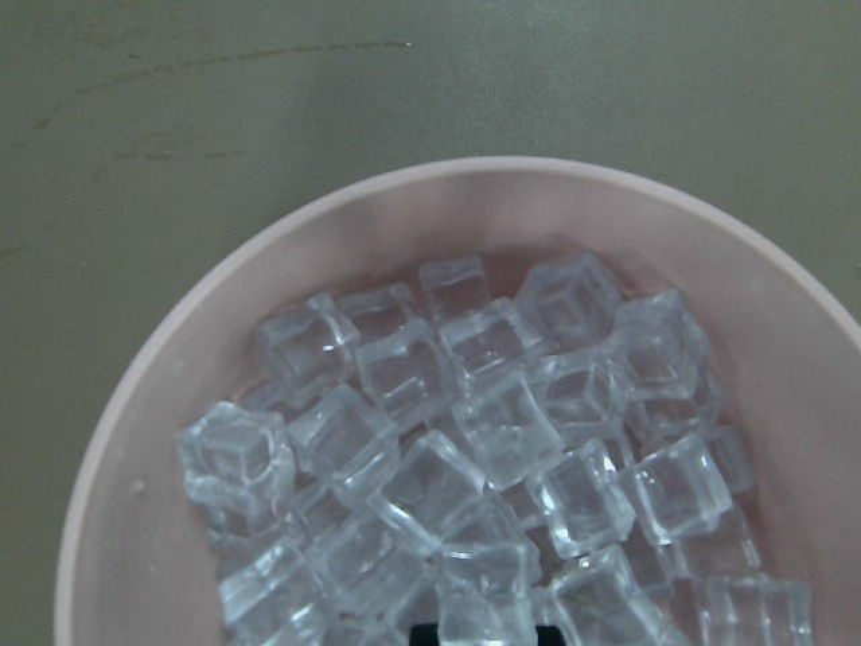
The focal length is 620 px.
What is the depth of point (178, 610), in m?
0.170
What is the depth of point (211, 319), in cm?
15.1
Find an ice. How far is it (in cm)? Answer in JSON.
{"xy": [569, 299], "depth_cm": 18.1}
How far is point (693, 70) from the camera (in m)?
0.251
